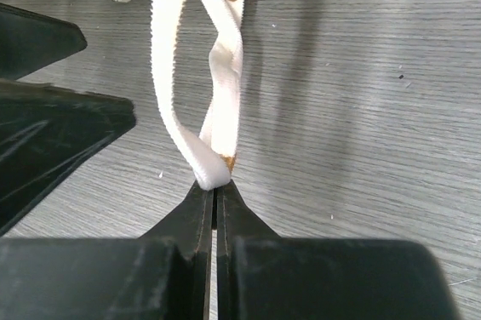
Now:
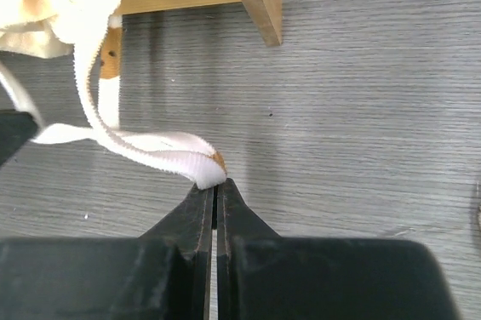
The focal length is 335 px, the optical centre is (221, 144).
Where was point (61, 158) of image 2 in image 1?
[139, 109]
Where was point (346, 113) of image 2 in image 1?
out of view
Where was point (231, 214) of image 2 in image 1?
on the gripper
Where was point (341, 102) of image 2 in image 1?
out of view
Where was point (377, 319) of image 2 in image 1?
on the gripper
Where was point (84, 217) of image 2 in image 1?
[159, 176]
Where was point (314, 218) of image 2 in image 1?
[444, 217]
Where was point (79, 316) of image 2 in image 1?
on the gripper
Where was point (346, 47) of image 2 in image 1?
out of view
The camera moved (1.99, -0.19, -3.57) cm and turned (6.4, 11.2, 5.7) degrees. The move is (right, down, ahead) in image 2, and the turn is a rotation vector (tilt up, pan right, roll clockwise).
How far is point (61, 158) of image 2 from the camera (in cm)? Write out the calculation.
In image 1: (139, 109)
Lens distortion: small
Corrected for the turn = (139, 109) rotated by (-6.4, -11.2, -5.7) degrees = (64, 158)
Shift in x = 64 - 61 = 3 px, too small to triangulate
Estimated depth: about 25.9 cm
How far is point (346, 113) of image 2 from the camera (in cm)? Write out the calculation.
In image 1: out of view, so can't triangulate
Estimated depth: about 20.1 cm
